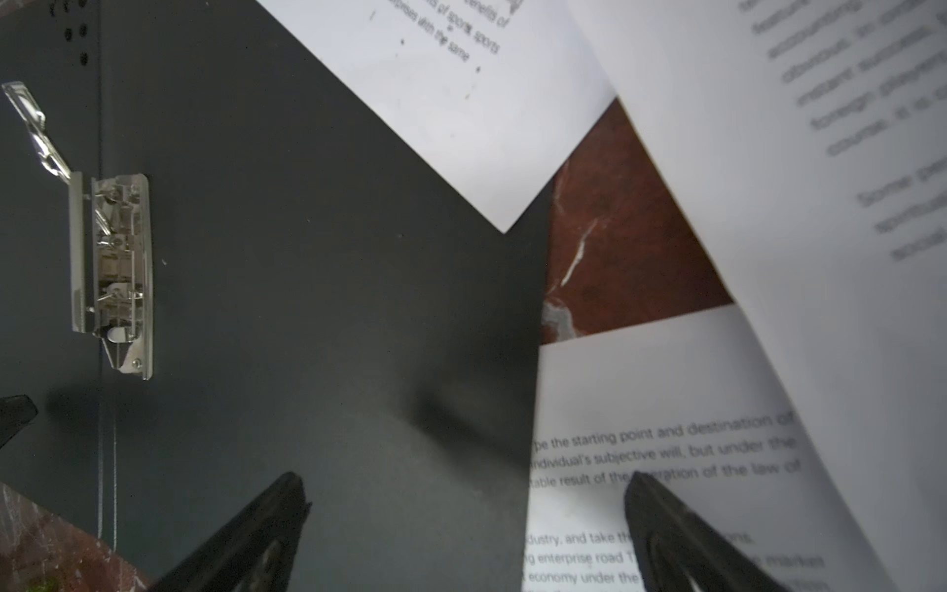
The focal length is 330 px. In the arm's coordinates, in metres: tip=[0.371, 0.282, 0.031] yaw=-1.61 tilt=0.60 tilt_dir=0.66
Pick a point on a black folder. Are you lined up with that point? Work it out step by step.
Black folder: pixel (346, 303)
Going straight down, the gripper lands at: (482, 456)
Error right in the picture ~ -0.055 m
Error up in the picture ~ 0.048 m
Picture right, in the arm's axes = (cos(yaw), sin(yaw)) = (cos(-1.61), sin(-1.61)) = (-0.039, -0.999)
Picture up, in the arm's axes = (-sin(yaw), cos(yaw)) = (0.999, -0.039)
Move = error right * picture right + error up * picture up = -0.055 * (-0.039, -0.999) + 0.048 * (0.999, -0.039) = (0.050, 0.053) m
Goal = tip + move = (0.371, 0.282) + (0.050, 0.053) = (0.421, 0.335) m
Length of the move = sqrt(0.050**2 + 0.053**2) = 0.073 m
Lined up (within 0.02 m)? 0.073 >= 0.02, so no
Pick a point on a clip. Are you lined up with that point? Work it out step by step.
Clip: pixel (110, 220)
Going straight down, the gripper lands at: (482, 456)
Error right in the picture ~ -0.212 m
Error up in the picture ~ 0.089 m
Picture right, in the arm's axes = (cos(yaw), sin(yaw)) = (cos(-1.61), sin(-1.61)) = (-0.039, -0.999)
Picture up, in the arm's axes = (-sin(yaw), cos(yaw)) = (0.999, -0.039)
Move = error right * picture right + error up * picture up = -0.212 * (-0.039, -0.999) + 0.089 * (0.999, -0.039) = (0.097, 0.208) m
Goal = tip + move = (0.371, 0.282) + (0.097, 0.208) = (0.468, 0.490) m
Length of the move = sqrt(0.097**2 + 0.208**2) = 0.230 m
Lined up (within 0.02 m)? 0.230 >= 0.02, so no
